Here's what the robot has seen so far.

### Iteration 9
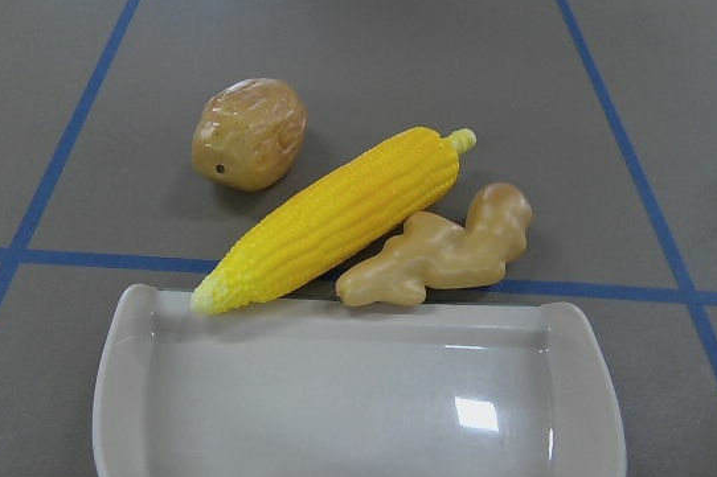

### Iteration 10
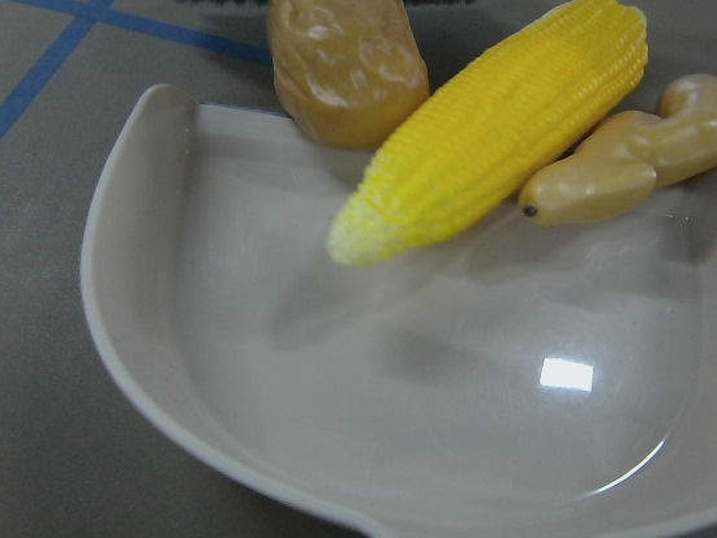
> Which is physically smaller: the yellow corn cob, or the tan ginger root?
The tan ginger root
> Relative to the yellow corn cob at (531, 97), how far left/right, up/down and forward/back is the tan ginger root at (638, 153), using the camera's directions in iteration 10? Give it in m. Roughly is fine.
0.04 m to the right; 0.02 m down; 0.01 m forward
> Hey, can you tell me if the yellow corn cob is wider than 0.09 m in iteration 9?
No
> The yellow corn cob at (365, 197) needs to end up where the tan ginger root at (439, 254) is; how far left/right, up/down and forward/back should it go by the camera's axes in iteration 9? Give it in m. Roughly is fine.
0.04 m to the right; 0.03 m down; 0.00 m back
